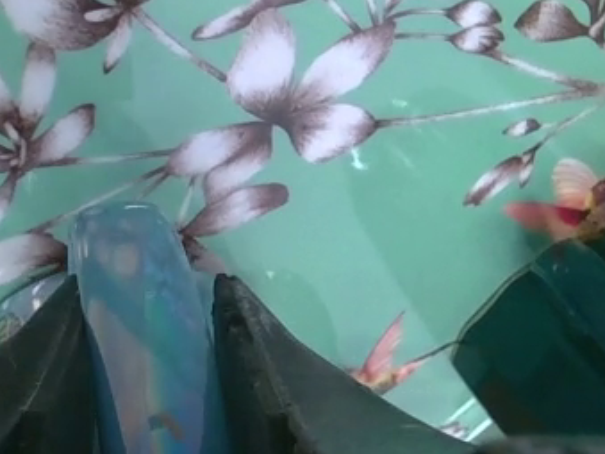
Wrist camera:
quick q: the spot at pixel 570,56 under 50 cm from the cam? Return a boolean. True
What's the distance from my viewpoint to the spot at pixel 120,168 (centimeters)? 17 cm.
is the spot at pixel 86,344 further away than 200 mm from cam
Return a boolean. False
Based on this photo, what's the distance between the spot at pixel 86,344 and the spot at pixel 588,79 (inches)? 6 in.
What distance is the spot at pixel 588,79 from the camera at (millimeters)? 217 mm.
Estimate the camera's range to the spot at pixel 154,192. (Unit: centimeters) 18 cm.
